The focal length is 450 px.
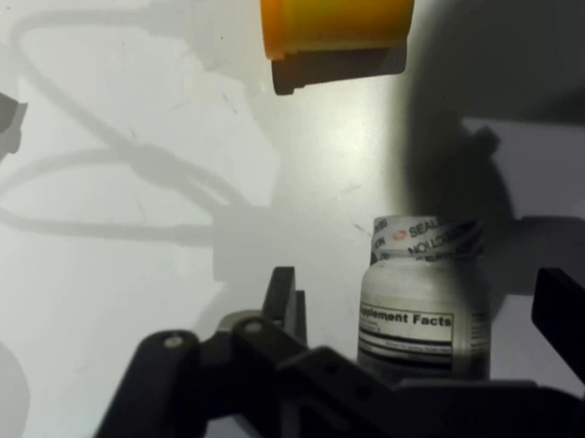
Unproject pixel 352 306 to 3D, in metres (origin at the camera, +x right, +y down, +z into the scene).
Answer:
(0.026, 0.038, 0.193)

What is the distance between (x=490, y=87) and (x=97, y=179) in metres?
0.181

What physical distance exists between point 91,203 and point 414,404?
182 millimetres

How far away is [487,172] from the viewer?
7.31 inches

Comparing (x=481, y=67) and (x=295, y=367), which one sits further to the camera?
(x=481, y=67)

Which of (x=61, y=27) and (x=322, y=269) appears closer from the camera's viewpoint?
(x=322, y=269)

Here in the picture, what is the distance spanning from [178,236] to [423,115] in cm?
12.2

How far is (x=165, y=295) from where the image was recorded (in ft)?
0.678

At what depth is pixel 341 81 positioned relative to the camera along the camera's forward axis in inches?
7.83

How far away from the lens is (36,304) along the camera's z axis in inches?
8.53

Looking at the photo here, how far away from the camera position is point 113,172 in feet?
0.704

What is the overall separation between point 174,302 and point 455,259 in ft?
0.413

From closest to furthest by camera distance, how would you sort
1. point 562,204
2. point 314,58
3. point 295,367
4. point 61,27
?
point 295,367 → point 562,204 → point 314,58 → point 61,27

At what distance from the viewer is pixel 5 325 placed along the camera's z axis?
21.8cm

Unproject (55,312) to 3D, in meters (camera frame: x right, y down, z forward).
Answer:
(-0.108, 0.043, 0.215)

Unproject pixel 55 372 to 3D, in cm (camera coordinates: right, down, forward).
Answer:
(-10.7, 7.0, 21.3)

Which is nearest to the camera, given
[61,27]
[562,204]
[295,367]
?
[295,367]

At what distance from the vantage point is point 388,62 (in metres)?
0.196

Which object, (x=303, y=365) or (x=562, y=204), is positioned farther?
(x=562, y=204)

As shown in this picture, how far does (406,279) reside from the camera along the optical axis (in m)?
0.143

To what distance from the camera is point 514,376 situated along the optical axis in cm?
17.9

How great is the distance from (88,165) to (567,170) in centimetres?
21.3

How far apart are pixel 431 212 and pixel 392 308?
0.062 m
